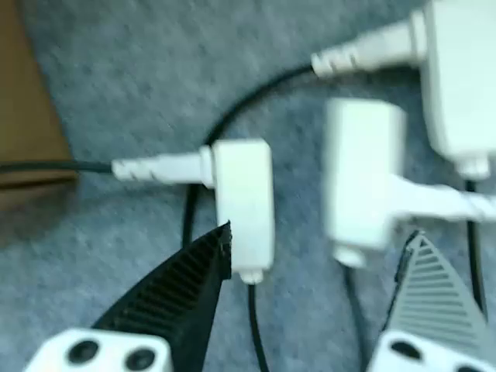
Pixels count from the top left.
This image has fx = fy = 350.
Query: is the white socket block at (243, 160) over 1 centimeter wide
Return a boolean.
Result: true
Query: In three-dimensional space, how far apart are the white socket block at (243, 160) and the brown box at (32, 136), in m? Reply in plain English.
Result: The white socket block at (243, 160) and the brown box at (32, 136) are 0.095 meters apart.
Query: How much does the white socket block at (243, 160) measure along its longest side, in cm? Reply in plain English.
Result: Physically, the white socket block at (243, 160) is about 5.7 centimeters in length.
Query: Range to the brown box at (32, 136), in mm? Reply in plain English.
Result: Relative to the camera, the brown box at (32, 136) sits at a depth of 150 millimeters.
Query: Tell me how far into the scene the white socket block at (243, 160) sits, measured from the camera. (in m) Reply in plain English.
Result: The white socket block at (243, 160) has a depth from the camera of 0.124 meters.
